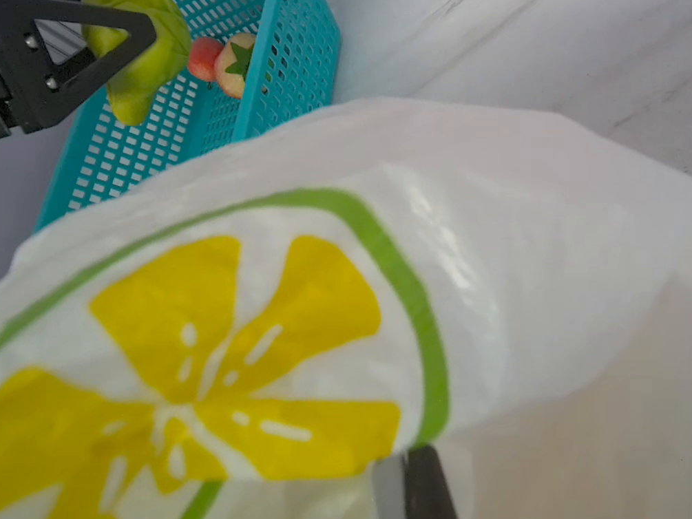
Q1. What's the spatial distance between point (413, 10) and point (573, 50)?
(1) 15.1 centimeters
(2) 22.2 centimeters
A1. (1) 15.1 centimeters

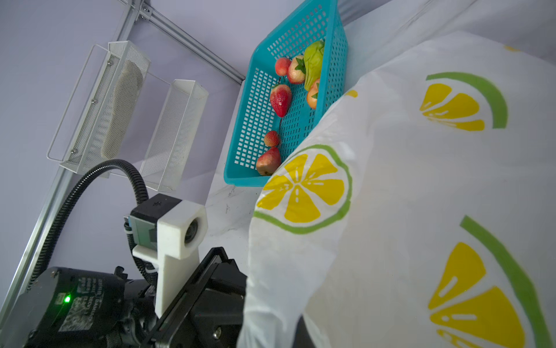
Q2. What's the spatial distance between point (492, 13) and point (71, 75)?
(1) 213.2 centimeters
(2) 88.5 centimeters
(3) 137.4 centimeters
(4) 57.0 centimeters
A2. (2) 88.5 centimeters

